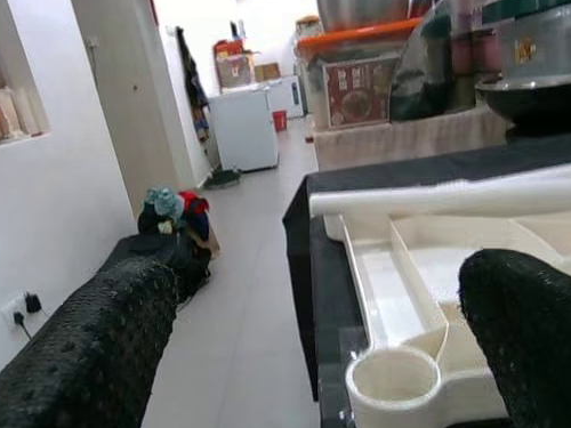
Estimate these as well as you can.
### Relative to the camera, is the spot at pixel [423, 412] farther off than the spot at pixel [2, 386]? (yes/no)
Yes.

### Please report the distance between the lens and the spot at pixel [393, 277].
41.1 centimeters.

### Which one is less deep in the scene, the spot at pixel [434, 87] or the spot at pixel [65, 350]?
The spot at pixel [65, 350].

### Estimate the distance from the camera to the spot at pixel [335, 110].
130.6 centimeters.

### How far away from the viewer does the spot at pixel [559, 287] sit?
7.6 centimeters.

